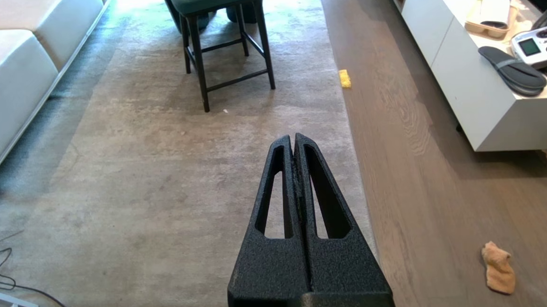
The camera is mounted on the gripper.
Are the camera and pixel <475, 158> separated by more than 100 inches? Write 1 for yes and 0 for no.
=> 0
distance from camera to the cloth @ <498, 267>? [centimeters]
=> About 107.0 centimeters
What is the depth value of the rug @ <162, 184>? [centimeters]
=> About 136.0 centimeters
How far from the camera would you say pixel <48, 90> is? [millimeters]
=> About 1577 millimeters
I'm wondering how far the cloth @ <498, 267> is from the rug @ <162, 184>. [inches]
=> About 53.3 inches
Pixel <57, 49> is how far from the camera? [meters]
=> About 1.629 meters
